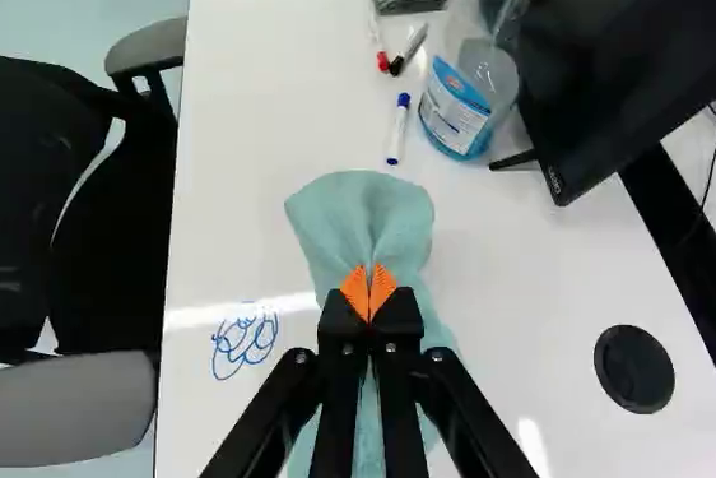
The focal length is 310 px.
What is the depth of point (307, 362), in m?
0.124
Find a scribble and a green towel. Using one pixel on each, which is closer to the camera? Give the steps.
Scribble: pixel (243, 340), depth ≈ 33.2 cm
Green towel: pixel (331, 223), depth ≈ 21.1 cm
Depths: 21.1 < 33.2
Closer: green towel
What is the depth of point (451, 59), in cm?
32.2
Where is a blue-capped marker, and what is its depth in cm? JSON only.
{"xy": [399, 124], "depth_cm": 42.9}
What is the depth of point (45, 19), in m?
1.672
